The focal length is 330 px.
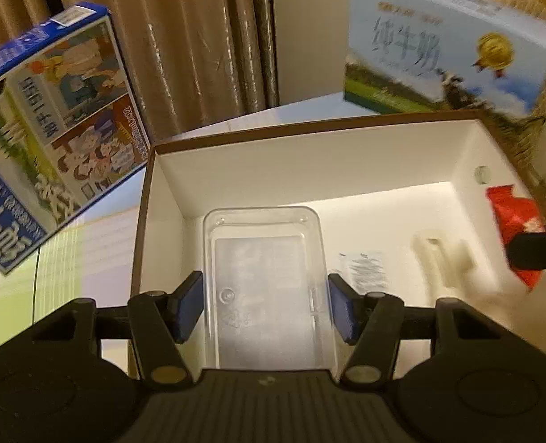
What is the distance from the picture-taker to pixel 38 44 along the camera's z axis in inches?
8.86

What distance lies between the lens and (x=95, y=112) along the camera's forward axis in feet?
1.059

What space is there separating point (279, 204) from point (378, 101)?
0.231 m

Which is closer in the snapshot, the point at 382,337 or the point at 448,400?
the point at 448,400

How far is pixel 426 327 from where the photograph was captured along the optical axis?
84mm

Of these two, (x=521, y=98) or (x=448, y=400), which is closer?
(x=448, y=400)

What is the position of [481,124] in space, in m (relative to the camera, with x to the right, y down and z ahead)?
(0.224, -0.100, 0.293)

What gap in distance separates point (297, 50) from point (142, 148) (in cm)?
84.5

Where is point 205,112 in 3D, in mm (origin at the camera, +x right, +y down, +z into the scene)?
(-314, -507, 1477)

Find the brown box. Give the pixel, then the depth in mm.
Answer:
(320, 166), 333 mm

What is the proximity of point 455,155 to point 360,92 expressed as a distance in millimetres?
188

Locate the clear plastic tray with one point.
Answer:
(268,273)

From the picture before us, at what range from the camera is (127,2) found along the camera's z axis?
0.923 meters

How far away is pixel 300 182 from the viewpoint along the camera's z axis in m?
0.349

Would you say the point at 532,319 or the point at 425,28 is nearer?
the point at 532,319

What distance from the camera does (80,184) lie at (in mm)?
362

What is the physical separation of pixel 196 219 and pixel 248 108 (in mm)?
1169

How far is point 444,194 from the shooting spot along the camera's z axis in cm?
37.7

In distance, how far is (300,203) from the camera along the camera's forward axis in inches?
14.90
